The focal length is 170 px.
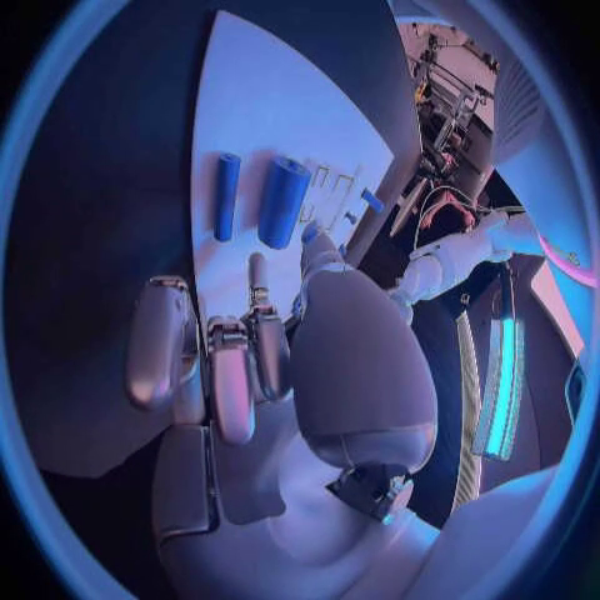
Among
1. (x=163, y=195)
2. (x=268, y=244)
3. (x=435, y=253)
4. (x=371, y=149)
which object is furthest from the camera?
(x=435, y=253)

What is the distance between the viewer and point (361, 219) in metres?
0.40

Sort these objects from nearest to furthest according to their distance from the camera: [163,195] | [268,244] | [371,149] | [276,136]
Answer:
1. [163,195]
2. [276,136]
3. [268,244]
4. [371,149]

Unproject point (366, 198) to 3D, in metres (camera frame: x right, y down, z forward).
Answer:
(0.127, -0.144, 0.263)

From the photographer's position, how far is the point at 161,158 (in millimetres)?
62

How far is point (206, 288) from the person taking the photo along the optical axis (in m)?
0.15

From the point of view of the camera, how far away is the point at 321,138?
0.13 metres

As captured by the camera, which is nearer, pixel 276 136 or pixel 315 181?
pixel 276 136

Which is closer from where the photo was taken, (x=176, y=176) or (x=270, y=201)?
(x=176, y=176)

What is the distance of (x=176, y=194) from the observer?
8.2cm

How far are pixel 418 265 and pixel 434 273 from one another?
0.140ft

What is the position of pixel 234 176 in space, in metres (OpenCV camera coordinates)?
(-0.037, -0.060, 0.088)

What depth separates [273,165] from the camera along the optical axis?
0.368 ft

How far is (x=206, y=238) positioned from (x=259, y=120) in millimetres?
80

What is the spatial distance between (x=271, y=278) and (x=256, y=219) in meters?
0.09

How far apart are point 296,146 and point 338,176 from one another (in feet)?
0.21

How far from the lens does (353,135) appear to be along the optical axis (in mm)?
158

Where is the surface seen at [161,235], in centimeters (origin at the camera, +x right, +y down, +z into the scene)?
(-9.0, -3.5, 8.9)

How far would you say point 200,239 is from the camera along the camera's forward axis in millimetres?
115

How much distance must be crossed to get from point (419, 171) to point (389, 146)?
501 mm

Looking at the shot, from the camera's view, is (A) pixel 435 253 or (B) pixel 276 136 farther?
(A) pixel 435 253

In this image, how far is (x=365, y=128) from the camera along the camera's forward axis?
0.16 m

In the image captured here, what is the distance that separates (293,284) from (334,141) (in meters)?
0.20
